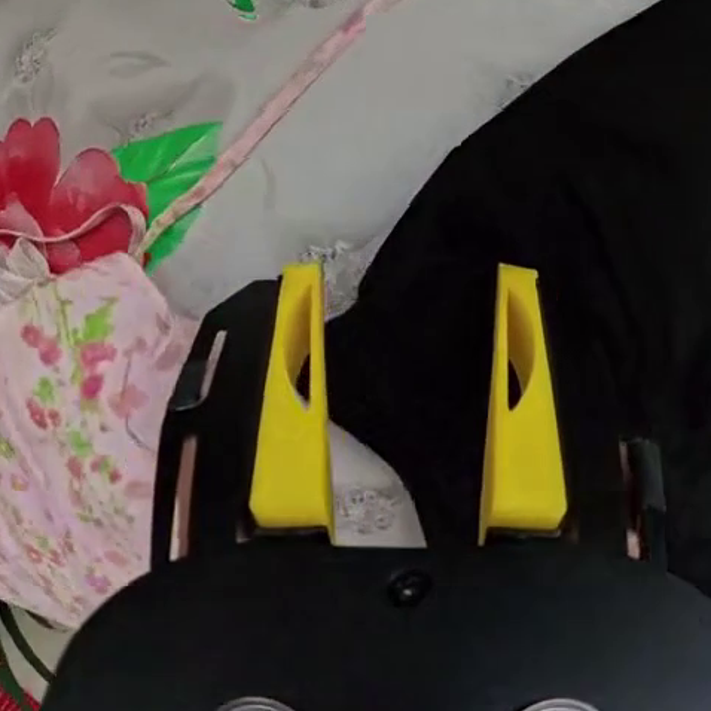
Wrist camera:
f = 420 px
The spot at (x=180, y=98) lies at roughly 8.1 inches from the camera.
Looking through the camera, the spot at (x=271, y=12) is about 7.3 inches away.
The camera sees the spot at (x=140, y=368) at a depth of 7.6 inches.
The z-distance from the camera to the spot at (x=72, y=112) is 8.5 inches.
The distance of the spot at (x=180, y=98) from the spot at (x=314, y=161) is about 3.7 inches.
